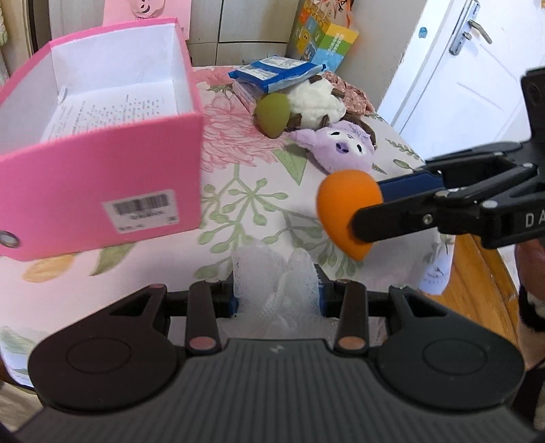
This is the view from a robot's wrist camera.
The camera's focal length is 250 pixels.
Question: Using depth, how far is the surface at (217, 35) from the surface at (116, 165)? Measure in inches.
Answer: 41.7

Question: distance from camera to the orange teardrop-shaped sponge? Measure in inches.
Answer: 5.8

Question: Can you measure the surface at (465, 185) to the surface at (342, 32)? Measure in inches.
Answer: 28.6

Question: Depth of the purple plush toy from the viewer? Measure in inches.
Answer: 10.4

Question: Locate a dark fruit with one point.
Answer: Not visible.

